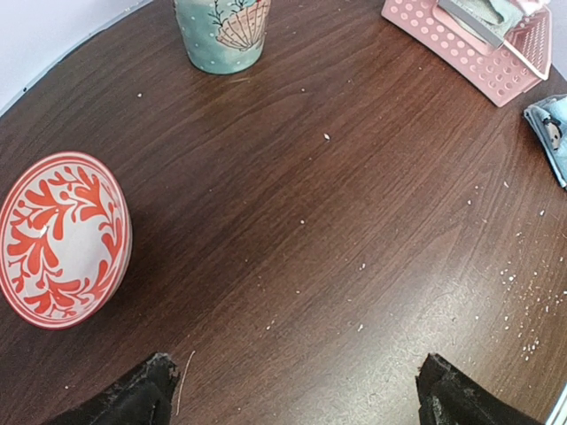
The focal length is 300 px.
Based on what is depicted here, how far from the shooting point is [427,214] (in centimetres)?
24.3

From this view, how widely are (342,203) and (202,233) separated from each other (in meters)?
0.11

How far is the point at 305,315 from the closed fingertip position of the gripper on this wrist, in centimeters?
11.9

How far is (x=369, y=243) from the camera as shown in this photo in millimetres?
230

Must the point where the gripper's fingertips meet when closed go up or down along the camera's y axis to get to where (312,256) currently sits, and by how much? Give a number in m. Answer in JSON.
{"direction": "up", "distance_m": 0.027}

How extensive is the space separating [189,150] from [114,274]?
12.5 cm

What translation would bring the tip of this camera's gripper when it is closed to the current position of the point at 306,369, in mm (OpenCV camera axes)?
(10, 56, 107)

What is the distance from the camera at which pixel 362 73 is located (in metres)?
0.27

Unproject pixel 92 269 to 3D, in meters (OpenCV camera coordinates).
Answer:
(-0.146, 0.035, 0.184)

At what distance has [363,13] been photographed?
0.30 m

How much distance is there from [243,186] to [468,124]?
0.25m

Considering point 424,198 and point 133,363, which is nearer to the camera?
point 133,363

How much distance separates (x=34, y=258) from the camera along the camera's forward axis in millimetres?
165

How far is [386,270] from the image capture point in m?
0.23

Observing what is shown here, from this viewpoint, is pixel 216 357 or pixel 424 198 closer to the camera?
pixel 216 357

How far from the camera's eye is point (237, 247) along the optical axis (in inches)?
8.54

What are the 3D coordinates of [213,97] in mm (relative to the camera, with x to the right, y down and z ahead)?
(-70, -111, 246)

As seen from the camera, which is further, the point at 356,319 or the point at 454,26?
the point at 454,26

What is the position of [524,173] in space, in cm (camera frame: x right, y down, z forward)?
(27.4, -5.6, 27.5)

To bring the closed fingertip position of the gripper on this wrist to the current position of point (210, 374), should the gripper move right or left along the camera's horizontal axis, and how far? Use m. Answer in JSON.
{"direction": "left", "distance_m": 0.060}

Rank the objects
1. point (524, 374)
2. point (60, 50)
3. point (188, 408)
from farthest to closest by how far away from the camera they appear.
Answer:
point (60, 50), point (524, 374), point (188, 408)

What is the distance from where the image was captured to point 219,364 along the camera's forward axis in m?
0.19

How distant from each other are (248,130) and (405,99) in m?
0.16

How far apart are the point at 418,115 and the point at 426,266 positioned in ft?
0.49

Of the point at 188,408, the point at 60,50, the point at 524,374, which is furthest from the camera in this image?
the point at 60,50

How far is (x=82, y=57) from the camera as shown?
0.24m

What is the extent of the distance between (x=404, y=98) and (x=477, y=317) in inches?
8.81
